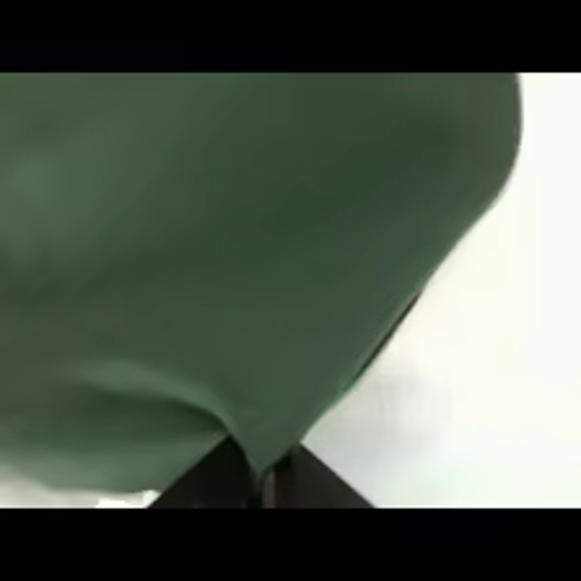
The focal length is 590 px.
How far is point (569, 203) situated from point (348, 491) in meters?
0.168

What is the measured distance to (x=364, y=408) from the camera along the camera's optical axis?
1.046 feet

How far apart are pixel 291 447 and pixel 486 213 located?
13.5cm

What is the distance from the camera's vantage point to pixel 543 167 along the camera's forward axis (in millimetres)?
242

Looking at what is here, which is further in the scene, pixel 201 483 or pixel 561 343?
pixel 561 343

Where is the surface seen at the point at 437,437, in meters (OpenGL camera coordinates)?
(0.093, -0.058, -0.301)

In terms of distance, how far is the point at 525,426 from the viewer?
10.96 inches

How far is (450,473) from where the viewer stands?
0.990 ft

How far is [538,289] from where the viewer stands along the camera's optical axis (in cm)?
25.4

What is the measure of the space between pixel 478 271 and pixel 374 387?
8.2 cm

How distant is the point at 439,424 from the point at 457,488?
35mm

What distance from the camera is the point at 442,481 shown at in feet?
1.001

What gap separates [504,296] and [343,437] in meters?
0.118

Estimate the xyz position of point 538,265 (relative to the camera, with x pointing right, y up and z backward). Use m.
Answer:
(0.120, 0.024, -0.251)

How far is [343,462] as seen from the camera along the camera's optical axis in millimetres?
336

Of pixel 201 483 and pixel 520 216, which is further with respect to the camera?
pixel 520 216

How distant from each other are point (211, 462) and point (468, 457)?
0.604ft

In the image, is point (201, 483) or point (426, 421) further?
point (426, 421)

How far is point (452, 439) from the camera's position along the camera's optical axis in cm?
29.7

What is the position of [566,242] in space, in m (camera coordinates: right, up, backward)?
(0.128, 0.033, -0.242)

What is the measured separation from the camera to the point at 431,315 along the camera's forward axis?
28.2cm
